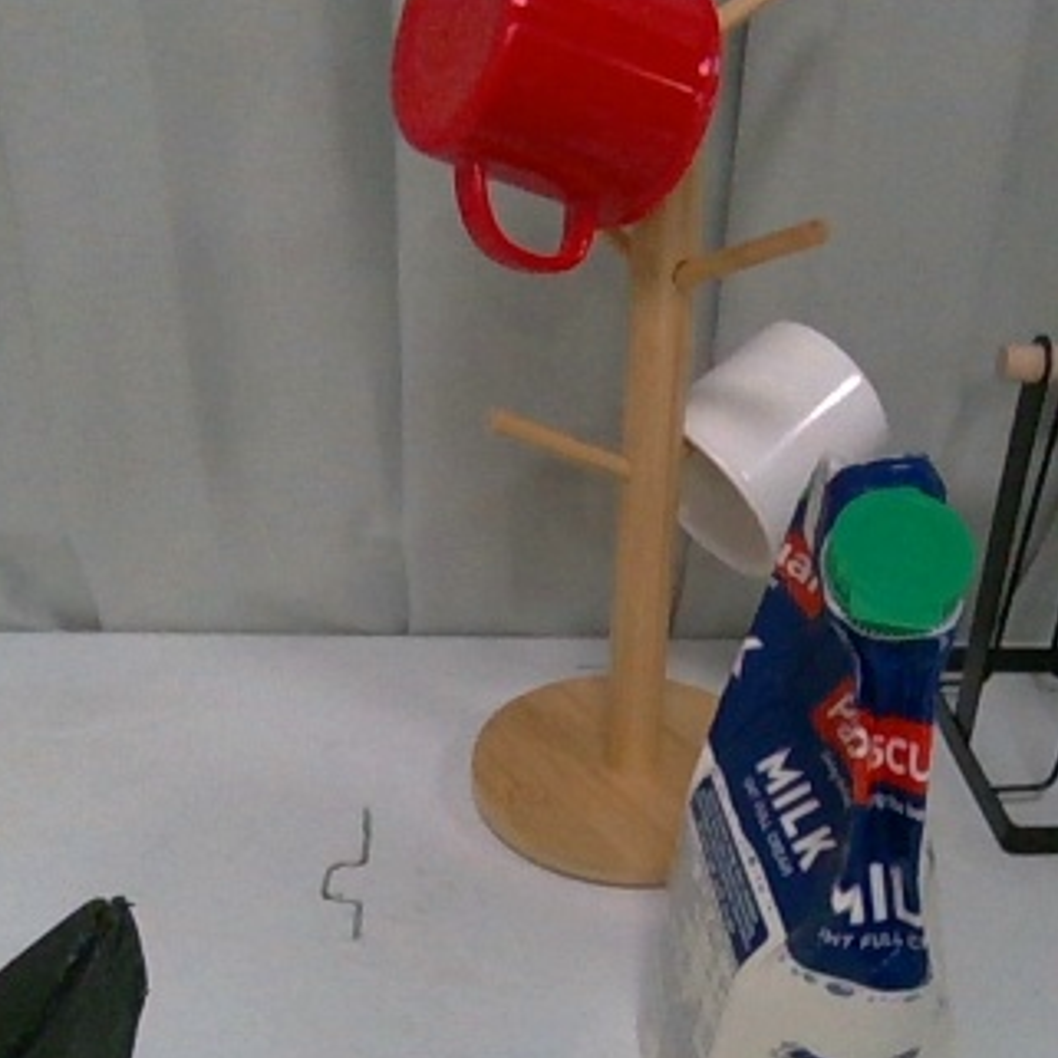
Return the name of the smaller real object: the green cap at x=898, y=542 or the cup.
A: the cup B: the green cap
B

Going by the picture alone, is the green cap at x=898, y=542 up or down from the cup? Select one.
A: up B: down
B

To place the green cap at x=898, y=542 at the horizontal centre of the image, should we move it left or right?
A: right B: left
B

